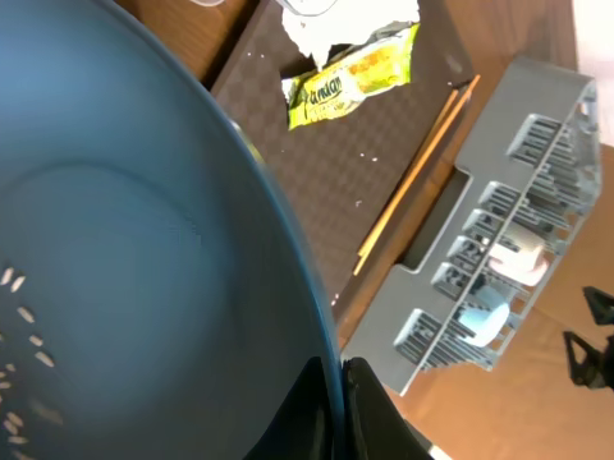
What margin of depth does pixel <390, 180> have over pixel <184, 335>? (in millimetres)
325 mm

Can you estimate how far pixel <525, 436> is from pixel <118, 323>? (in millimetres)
996 mm

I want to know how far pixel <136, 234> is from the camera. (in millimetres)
135 mm

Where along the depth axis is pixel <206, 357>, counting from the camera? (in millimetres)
133 mm

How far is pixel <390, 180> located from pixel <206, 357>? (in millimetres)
364 mm

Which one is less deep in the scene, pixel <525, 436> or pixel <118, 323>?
Pixel <118, 323>

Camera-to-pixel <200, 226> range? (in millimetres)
126 mm

